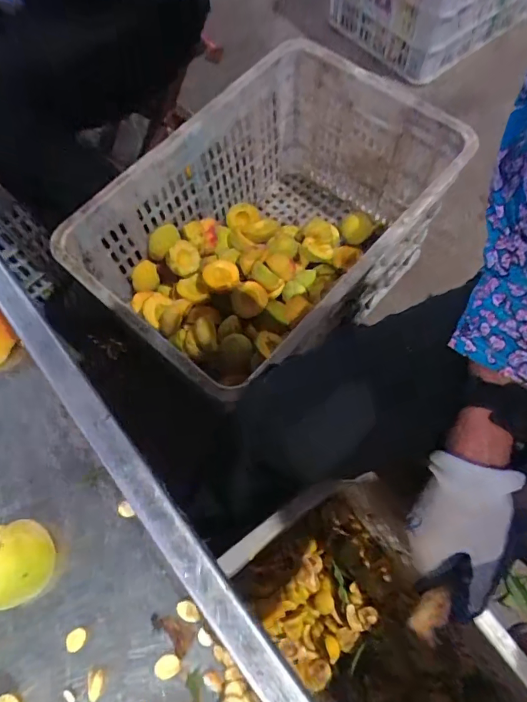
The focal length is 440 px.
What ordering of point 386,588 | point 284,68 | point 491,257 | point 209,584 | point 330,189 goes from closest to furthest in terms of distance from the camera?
point 209,584, point 491,257, point 386,588, point 284,68, point 330,189

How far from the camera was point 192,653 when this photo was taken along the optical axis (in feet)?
0.999

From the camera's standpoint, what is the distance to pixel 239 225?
870mm

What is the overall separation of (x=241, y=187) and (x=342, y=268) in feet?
0.935

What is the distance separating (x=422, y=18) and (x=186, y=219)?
0.847 metres

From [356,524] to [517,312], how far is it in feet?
1.327

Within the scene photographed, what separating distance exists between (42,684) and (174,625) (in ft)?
0.317

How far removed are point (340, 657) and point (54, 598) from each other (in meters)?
0.422

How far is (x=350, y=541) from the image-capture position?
0.619 m

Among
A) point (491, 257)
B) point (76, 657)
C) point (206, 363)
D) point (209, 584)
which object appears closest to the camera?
point (209, 584)

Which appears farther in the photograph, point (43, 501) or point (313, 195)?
point (313, 195)

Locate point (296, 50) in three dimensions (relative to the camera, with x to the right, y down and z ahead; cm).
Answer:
(6.1, -55.7, 80.8)

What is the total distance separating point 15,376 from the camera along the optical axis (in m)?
0.389

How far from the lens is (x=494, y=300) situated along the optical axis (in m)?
0.368

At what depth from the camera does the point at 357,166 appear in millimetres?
863

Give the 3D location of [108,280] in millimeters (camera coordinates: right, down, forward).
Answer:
(-269, -123, 758)

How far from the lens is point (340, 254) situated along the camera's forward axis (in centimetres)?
86.5

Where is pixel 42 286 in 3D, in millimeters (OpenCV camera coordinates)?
(-419, -123, 827)

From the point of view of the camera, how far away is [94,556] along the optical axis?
332 millimetres

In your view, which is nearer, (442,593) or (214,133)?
(442,593)

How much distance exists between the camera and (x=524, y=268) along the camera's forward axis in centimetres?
35.7

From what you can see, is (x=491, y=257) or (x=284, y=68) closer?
(x=491, y=257)

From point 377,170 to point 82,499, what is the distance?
76.3 cm
